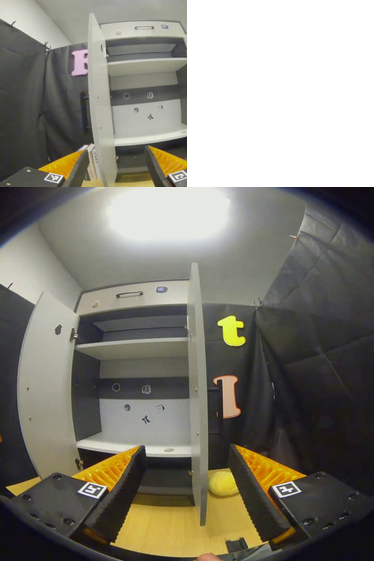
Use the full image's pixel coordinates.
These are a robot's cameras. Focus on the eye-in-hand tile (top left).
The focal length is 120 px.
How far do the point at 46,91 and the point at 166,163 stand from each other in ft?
3.467

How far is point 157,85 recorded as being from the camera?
63.3 cm

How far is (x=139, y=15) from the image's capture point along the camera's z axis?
1.458 metres

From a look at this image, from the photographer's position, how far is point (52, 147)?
982 mm

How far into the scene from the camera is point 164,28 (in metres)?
0.422

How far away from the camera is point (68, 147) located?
0.951 m

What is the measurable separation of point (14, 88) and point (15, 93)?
0.157ft

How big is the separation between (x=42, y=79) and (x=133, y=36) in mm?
943

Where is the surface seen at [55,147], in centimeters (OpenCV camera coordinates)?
(-39.2, 57.6, 97.7)

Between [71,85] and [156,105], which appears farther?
[71,85]

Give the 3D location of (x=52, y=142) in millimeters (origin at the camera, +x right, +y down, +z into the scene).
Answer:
(-410, 517, 984)

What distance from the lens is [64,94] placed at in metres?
0.969

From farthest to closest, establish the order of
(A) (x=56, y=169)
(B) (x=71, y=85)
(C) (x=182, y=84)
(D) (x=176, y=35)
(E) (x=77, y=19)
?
(E) (x=77, y=19) > (B) (x=71, y=85) > (C) (x=182, y=84) > (D) (x=176, y=35) > (A) (x=56, y=169)

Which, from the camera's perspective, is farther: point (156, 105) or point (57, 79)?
point (57, 79)

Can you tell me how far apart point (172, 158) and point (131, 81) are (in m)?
0.606

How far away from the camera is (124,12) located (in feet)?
4.787

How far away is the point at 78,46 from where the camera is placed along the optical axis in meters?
0.944
